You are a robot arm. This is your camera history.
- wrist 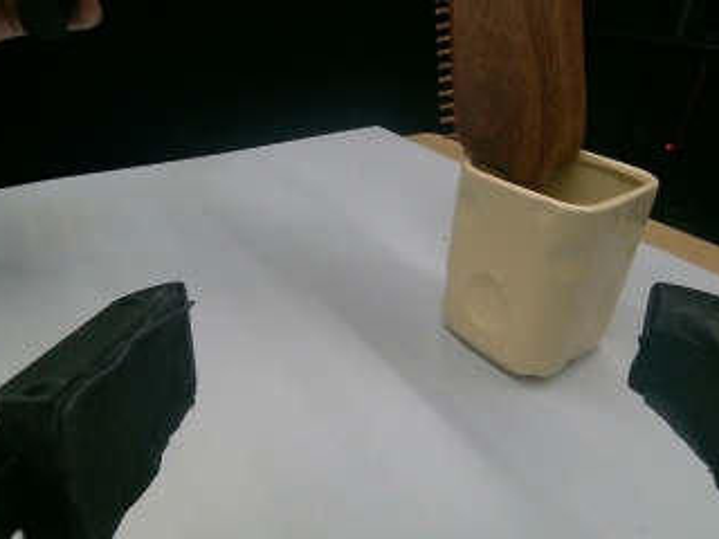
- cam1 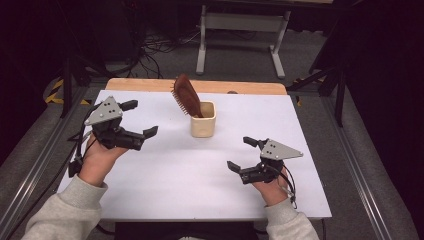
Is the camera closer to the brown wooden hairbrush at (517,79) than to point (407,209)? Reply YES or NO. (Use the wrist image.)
YES
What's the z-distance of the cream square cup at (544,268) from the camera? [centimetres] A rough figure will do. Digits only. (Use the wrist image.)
23
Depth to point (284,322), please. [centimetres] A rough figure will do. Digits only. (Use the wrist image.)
32
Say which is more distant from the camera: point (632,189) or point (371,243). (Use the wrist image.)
point (371,243)
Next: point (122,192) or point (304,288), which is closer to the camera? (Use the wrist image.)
point (304,288)
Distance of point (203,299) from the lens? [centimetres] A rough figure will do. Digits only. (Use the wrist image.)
34
